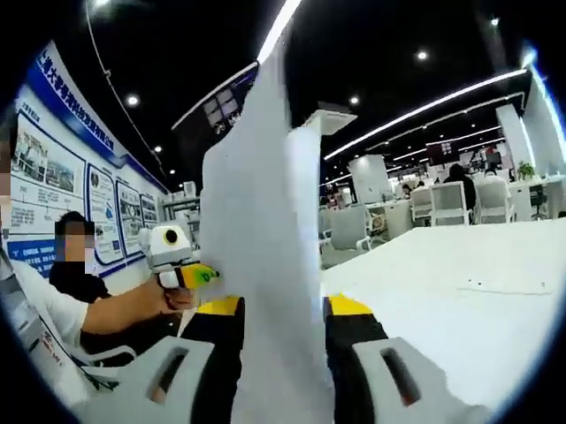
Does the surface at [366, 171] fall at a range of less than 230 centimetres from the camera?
no

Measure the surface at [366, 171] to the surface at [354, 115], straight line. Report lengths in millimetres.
2994 millimetres

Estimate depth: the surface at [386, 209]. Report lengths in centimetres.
321.6 centimetres

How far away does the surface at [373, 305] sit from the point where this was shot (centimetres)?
33.0 centimetres

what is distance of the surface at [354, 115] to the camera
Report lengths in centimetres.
283.3 centimetres

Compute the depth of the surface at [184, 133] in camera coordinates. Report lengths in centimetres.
78.8 centimetres

